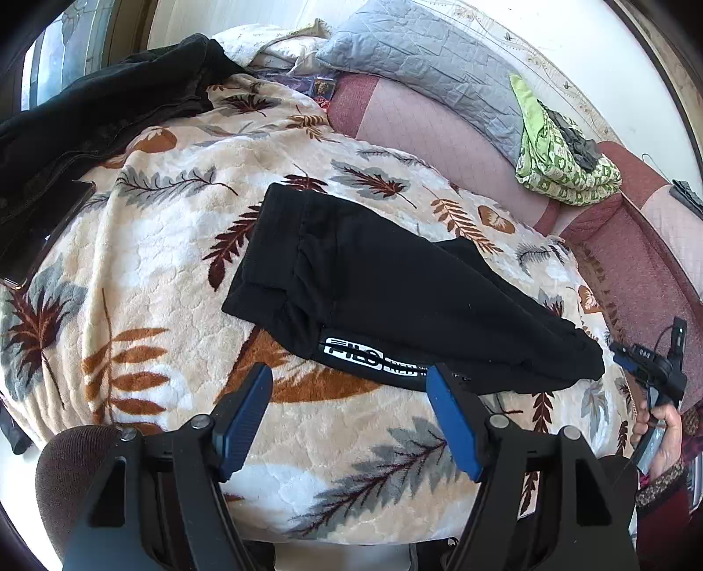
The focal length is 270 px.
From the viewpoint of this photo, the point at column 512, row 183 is 624 mm away.
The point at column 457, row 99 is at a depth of 507 mm.
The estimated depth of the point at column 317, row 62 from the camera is 479 mm.
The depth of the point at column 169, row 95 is 297 mm.
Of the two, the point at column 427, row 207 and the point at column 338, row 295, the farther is the point at column 427, row 207.
